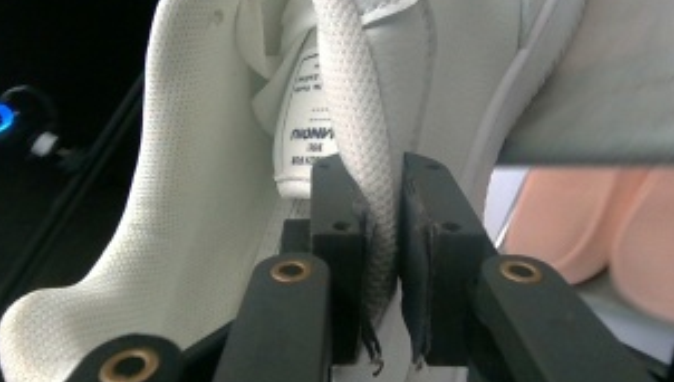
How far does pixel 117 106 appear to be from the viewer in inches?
40.03

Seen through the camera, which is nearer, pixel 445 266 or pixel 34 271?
pixel 445 266

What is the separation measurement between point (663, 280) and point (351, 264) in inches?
10.36

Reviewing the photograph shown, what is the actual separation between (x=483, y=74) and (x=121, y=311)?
0.117 metres

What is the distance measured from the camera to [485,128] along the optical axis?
15.1cm

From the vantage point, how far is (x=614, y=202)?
32.1 cm

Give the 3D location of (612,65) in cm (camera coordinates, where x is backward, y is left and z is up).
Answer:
(-14.6, -8.4, 3.8)

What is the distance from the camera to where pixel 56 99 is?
97.5 cm

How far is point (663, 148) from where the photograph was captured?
12.0cm

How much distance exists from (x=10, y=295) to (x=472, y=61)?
43.74 inches

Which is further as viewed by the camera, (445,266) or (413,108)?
(413,108)

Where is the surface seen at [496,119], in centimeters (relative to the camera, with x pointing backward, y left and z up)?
(-15.3, -5.1, 2.3)

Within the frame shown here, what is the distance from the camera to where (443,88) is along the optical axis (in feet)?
0.416

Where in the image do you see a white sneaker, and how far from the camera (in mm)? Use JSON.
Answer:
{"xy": [364, 43], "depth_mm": 92}

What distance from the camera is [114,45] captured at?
39.53 inches

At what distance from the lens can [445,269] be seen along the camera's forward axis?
0.078m

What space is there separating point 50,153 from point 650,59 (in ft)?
3.527

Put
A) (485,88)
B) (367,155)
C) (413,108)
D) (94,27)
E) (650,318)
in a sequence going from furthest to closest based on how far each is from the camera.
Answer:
(94,27), (650,318), (485,88), (413,108), (367,155)
